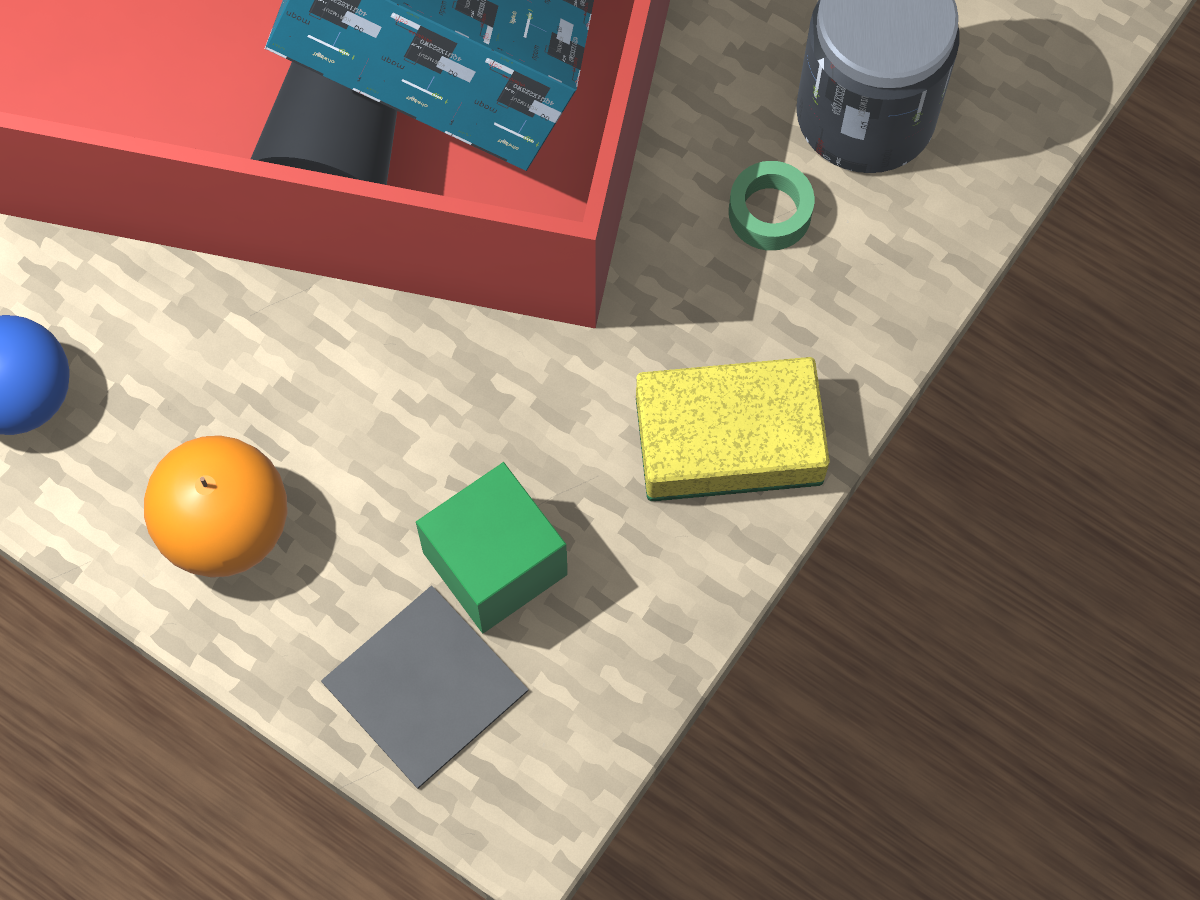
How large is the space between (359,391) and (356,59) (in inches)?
7.75

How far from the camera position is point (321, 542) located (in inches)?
50.32

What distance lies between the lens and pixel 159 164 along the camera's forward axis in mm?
1235

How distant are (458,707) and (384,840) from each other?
841 millimetres

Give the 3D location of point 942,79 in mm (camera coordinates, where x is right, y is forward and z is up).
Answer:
(191, 1273, 206)

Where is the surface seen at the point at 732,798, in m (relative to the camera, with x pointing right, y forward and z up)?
(0.119, 2.062, -0.314)

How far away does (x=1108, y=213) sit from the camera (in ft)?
7.418

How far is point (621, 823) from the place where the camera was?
124.1cm

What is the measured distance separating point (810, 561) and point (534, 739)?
0.929 meters

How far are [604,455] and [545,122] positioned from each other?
193 millimetres

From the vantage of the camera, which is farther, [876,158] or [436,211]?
[876,158]

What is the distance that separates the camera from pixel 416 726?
123.9 centimetres

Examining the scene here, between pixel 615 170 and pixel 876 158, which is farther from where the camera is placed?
pixel 876 158

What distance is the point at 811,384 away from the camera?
4.174ft

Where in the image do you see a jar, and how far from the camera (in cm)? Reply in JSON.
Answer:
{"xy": [875, 79], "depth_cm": 125.3}

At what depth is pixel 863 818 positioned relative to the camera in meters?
2.056

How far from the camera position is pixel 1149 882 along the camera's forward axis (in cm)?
203.7

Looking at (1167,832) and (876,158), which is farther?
(1167,832)
